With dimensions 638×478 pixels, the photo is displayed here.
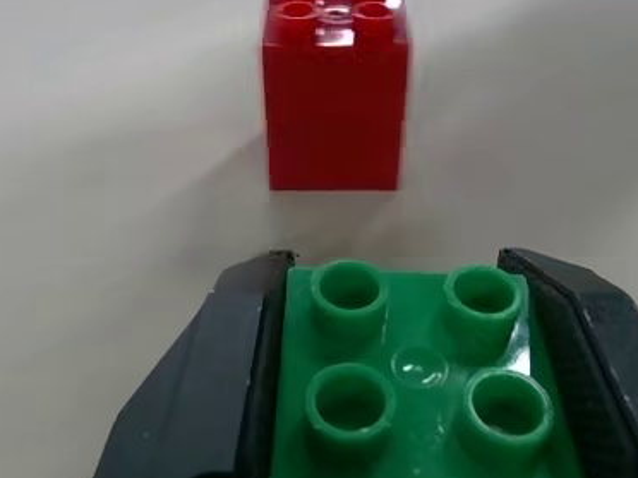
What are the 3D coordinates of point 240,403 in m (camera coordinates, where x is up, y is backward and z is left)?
(-0.016, -0.065, 0.007)

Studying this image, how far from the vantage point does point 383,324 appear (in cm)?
8.1

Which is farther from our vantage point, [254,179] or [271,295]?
[254,179]

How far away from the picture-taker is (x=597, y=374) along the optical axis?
67 mm

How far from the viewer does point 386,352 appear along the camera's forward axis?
7.9 cm

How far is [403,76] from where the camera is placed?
0.507 ft

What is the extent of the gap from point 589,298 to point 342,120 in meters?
0.095

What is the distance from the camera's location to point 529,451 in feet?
0.214

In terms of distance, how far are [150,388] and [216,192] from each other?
117mm

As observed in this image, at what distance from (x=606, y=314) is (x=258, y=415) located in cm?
4.0

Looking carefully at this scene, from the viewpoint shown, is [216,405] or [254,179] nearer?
[216,405]

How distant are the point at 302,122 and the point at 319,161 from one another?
1.2cm

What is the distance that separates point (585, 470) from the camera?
0.220 ft

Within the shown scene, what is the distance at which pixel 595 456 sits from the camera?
65 millimetres

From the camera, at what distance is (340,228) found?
170 millimetres

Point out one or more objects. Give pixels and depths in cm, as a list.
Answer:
- green cube (415, 461): 6.8 cm

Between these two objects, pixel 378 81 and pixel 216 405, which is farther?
pixel 378 81

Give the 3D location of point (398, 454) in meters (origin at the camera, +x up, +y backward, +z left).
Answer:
(-0.022, -0.069, -0.008)
